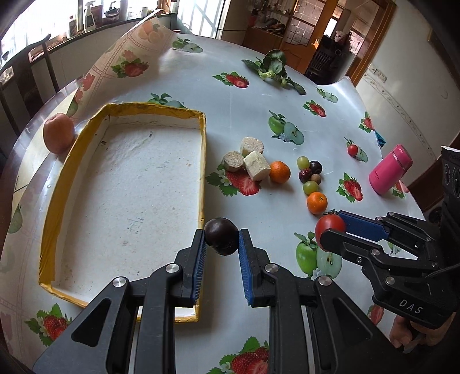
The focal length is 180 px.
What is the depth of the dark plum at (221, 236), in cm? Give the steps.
Physical size ≈ 2.6 cm
Endpoints: (221, 217), (221, 255)
Apparent size = 255 - 217 = 38 px
Distance from the camera = focal length × physical size / apparent size = 180 × 2.6 / 38 = 12.3 cm
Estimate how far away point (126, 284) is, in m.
0.06
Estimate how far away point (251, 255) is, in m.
0.09
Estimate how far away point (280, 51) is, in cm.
39.4
